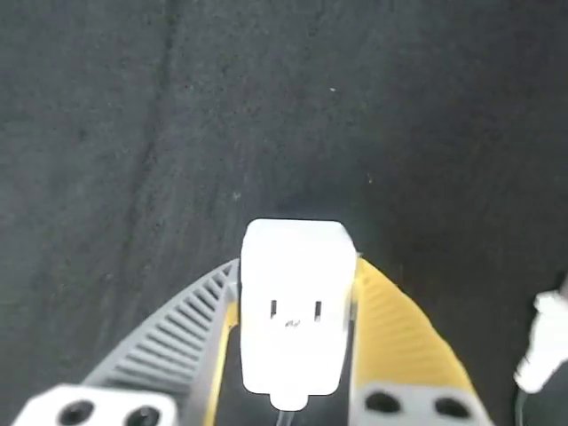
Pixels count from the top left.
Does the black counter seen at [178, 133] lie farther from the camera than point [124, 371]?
yes

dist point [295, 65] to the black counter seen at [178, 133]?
3.7 cm

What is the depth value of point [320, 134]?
11.5 cm

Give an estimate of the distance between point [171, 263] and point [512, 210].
10.6 cm

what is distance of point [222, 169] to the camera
11.8 cm

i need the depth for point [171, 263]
12.7 cm

